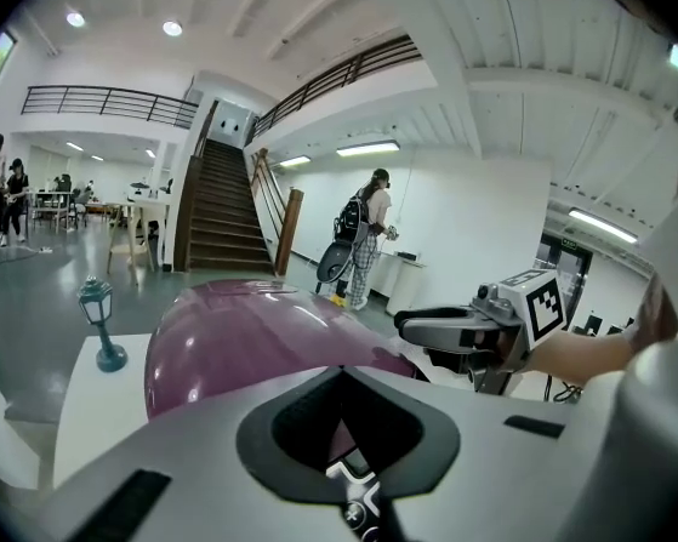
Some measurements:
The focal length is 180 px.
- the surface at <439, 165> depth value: 233.3cm
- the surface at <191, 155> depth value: 143.1cm
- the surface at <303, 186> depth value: 442.4cm
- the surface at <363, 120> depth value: 228.6cm
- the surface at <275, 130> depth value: 320.1cm
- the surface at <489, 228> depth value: 194.1cm
